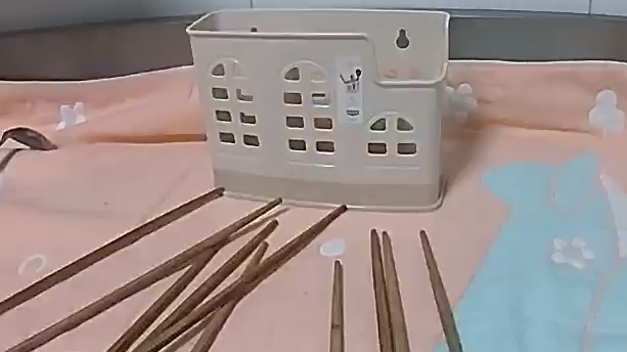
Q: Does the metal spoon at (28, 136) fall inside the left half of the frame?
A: yes
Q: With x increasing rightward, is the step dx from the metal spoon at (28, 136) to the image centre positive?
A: yes
